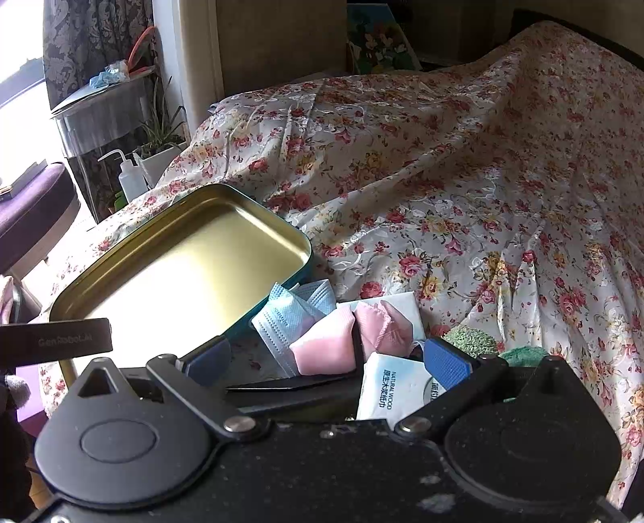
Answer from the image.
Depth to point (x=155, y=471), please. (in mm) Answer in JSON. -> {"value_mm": 37}
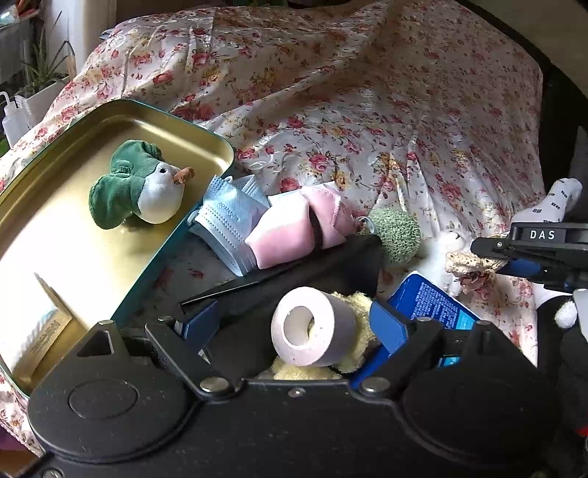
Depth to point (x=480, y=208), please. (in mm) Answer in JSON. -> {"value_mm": 355}
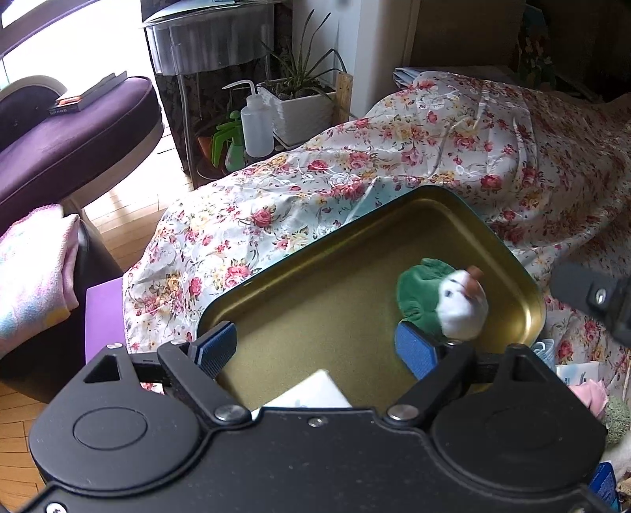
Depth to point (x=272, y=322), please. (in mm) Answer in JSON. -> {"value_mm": 252}
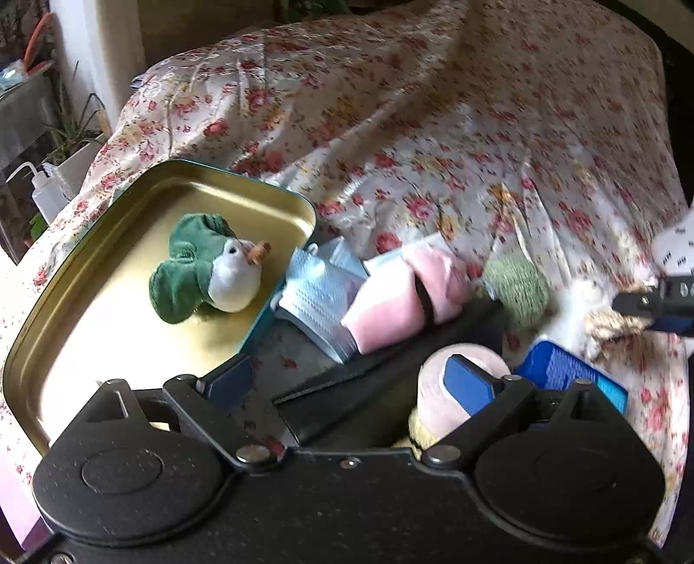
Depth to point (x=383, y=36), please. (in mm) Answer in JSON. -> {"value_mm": 475}
